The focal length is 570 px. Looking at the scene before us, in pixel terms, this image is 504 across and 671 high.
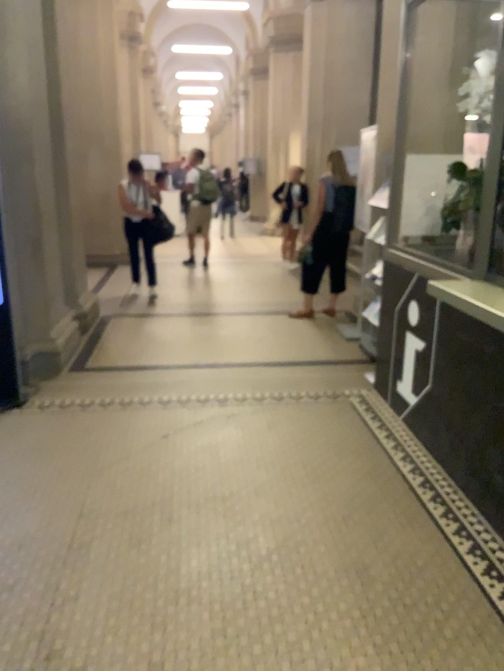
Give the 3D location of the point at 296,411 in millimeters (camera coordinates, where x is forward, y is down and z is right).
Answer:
(3627, 533, 291)

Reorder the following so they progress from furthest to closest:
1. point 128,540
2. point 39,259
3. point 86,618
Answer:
point 39,259, point 128,540, point 86,618

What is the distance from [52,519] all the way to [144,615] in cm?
74

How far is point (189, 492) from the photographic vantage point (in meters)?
2.67

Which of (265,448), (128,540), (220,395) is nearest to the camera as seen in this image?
(128,540)

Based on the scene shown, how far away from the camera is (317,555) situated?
2.24 metres

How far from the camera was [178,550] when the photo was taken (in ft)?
7.41

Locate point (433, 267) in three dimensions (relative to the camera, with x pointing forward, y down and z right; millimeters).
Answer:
(2994, -320, 959)

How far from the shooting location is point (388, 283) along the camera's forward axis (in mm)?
3748

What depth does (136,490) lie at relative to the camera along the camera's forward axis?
8.80ft

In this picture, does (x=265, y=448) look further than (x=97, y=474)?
Yes

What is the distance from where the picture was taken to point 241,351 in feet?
15.6

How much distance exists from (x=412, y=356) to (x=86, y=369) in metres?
2.40

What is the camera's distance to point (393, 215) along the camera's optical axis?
4480 mm

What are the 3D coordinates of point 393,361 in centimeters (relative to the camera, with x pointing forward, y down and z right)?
(373, 22, 94)

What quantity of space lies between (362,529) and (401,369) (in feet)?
4.38

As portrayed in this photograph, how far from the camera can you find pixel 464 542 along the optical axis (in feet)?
7.62

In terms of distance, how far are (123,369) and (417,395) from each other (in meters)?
2.20

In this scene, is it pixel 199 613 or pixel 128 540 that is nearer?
pixel 199 613

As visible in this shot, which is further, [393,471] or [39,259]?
[39,259]

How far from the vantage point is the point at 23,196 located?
3902 millimetres

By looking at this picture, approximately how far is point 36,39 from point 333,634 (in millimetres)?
4029

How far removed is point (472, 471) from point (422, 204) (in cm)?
178
